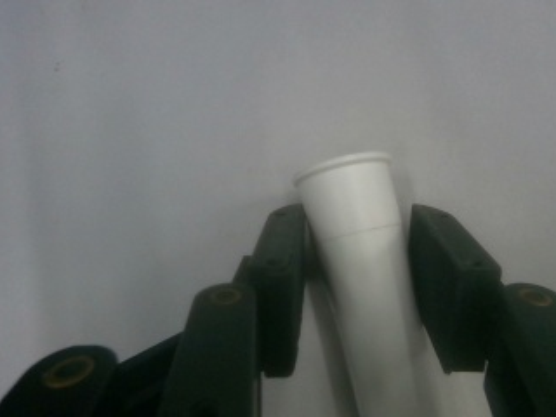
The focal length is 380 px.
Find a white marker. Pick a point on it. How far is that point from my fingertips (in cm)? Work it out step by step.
Where the fingertips would meet: pixel (352, 230), depth ≈ 11.2 cm
White marker: pixel (360, 252), depth ≈ 7.9 cm
Ahead = object depth - fingertip depth = 7.9 - 11.2 = -3.3 cm
Right of the fingertips ≈ -0.1 cm
Down from the fingertips ≈ 0.3 cm
Straight-line distance = sqrt(ahead^2 + right^2 + down^2) = sqrt((-3.3)^2 + (-0.1)^2 + 0.3^2) = 3.3 cm
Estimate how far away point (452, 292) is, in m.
0.07
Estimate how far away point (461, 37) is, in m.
0.13
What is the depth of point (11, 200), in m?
0.12
